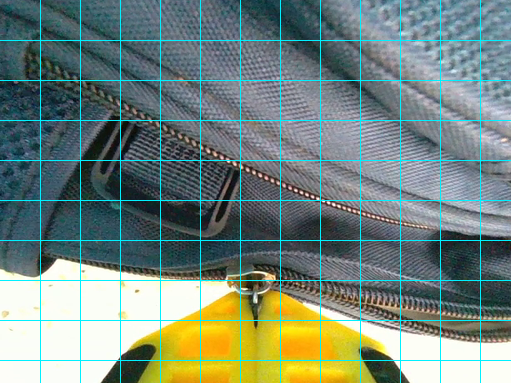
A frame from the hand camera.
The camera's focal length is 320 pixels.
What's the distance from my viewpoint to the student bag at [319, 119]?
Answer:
About 2.8 in.
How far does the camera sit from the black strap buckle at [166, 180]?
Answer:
About 3.2 in.
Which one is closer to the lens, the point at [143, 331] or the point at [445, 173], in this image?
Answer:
The point at [445, 173].
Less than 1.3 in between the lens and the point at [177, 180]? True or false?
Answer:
False.
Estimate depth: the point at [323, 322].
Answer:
About 2.8 in.
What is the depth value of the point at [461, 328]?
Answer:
About 4.4 in.
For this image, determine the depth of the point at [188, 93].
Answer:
About 2.6 in.
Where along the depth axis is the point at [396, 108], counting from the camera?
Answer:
About 2.6 in.
